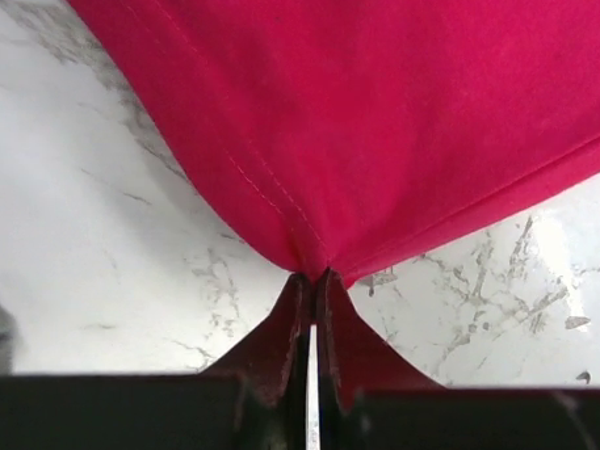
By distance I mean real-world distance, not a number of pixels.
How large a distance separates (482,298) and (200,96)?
0.120 meters

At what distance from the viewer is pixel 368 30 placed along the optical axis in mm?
133

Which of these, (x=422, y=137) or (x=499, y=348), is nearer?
(x=422, y=137)

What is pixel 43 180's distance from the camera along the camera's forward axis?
0.144 m

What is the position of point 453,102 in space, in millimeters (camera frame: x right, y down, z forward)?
(44, -35, 145)

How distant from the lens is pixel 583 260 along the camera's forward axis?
18.0 centimetres

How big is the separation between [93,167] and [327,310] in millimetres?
79

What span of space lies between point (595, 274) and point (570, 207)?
0.034 meters

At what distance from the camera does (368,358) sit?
8.4cm

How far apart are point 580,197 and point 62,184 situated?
16.1cm

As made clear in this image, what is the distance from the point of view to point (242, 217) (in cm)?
15.3

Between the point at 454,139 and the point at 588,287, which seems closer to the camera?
the point at 454,139

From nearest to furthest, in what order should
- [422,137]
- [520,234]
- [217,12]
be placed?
[217,12] → [422,137] → [520,234]

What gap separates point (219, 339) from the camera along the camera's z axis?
0.590ft

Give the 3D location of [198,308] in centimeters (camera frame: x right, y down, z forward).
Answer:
(-3.3, 2.8, 17.2)

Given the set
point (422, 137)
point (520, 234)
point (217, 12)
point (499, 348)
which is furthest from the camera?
point (499, 348)

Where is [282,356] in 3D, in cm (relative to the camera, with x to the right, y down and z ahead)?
(-0.3, 2.2, 8.6)

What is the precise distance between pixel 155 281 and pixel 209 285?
17 millimetres

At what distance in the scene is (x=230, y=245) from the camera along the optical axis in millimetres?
161

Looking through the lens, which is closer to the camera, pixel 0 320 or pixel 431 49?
pixel 431 49

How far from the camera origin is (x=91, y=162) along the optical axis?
0.143 m

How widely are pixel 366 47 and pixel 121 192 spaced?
0.079 metres

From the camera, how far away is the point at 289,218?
15.2 centimetres
